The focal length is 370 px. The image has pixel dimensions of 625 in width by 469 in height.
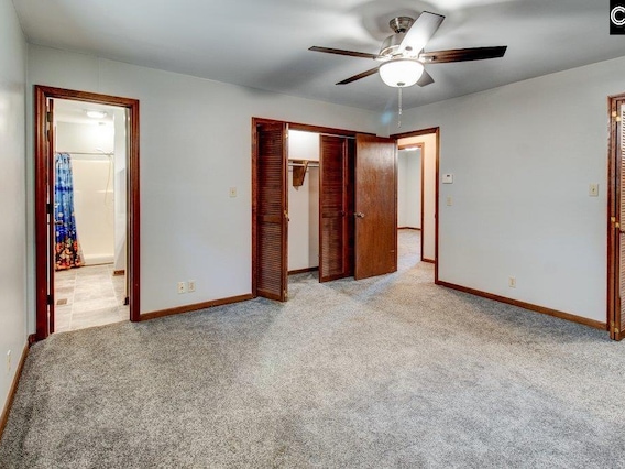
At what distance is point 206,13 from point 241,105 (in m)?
1.64

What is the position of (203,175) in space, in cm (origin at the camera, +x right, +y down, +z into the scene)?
(-115, -62, 392)

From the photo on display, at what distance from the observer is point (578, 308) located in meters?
3.46

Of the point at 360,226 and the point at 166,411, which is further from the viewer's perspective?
the point at 360,226

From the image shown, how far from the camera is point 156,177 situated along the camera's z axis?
366cm

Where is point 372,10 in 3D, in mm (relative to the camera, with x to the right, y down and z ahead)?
(393, -1464, 2403)

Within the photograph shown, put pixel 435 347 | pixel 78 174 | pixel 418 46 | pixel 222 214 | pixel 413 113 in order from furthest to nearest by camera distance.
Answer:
pixel 78 174 > pixel 413 113 > pixel 222 214 > pixel 435 347 > pixel 418 46

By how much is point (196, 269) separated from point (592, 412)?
3448 mm

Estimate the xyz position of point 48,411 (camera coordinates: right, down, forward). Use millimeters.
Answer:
(-1483, 995, 2126)

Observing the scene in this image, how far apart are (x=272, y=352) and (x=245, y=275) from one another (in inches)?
61.2

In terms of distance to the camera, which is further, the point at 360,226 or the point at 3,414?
the point at 360,226

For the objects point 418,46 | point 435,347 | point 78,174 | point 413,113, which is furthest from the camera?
point 78,174

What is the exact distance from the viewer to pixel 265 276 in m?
4.33

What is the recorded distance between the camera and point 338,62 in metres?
3.31

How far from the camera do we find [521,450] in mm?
1745

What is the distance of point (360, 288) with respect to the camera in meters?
4.74

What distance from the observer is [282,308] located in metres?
3.96

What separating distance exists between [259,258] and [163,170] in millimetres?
1420

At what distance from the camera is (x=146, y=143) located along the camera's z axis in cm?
358

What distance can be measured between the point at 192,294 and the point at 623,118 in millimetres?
4367

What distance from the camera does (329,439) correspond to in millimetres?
1848

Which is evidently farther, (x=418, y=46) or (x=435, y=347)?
(x=435, y=347)

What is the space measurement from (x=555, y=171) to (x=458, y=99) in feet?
4.91
